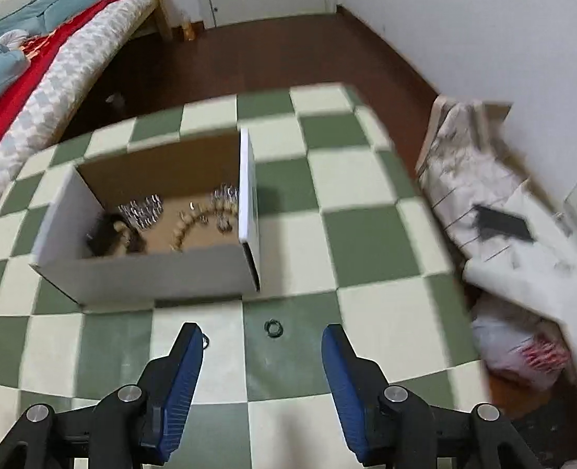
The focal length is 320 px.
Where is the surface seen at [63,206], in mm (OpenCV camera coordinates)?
(-202, -28, 240)

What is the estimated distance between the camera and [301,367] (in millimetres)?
213

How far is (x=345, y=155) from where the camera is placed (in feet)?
1.102

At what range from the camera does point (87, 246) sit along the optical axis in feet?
0.890

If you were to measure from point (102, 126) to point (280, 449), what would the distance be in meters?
1.475

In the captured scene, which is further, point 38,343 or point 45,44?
point 45,44

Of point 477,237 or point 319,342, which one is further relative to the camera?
point 477,237

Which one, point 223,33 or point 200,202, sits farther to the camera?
point 223,33

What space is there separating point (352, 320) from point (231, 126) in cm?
27.4

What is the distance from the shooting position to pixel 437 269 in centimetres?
25.1

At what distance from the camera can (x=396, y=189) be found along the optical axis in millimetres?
304

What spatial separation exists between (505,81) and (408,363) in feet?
2.869

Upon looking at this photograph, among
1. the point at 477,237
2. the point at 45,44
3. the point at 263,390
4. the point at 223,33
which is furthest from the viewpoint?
the point at 223,33

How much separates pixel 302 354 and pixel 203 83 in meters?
1.428

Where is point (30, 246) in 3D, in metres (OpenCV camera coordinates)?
(-0.305, 0.010, 0.293)

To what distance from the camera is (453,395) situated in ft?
0.626

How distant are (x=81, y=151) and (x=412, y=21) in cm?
132.9

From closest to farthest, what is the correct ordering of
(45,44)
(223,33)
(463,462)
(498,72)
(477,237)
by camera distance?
(463,462) < (477,237) < (498,72) < (45,44) < (223,33)

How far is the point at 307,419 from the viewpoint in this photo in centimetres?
19.1

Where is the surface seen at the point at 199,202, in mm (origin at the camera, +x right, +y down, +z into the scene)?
(-87, -31, 306)

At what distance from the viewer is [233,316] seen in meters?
0.238

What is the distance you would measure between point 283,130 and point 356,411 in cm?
34.3

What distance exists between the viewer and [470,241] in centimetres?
58.0
